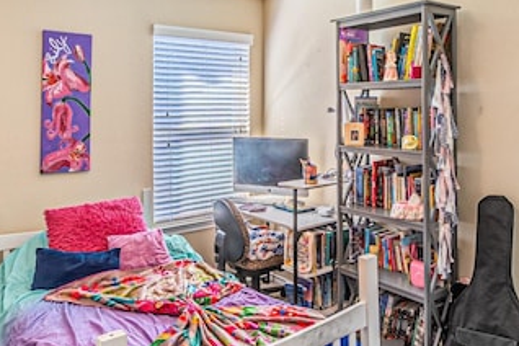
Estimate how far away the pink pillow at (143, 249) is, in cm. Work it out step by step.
Endpoints: (108, 249), (164, 239)
Actual size ≈ 33.5 cm
Size in pixels = sqrt((164 - 108)^2 + (249 - 239)^2) = 57 px
Focal length ≈ 470 px
Distance = focal length * actual size / size in pixels = 470 * 33.5 / 57 = 276.2 cm
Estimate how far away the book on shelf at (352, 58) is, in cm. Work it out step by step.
Endpoints: (353, 28), (353, 81)
Actual size ≈ 35.0 cm
Size in pixels = 81 - 28 = 53 px
Distance = focal length * actual size / size in pixels = 470 * 35.0 / 53 = 310.4 cm
